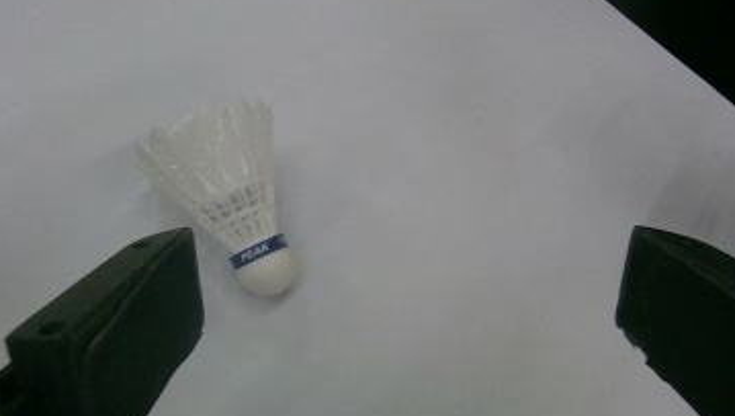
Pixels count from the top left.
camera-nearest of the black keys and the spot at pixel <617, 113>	Not visible.
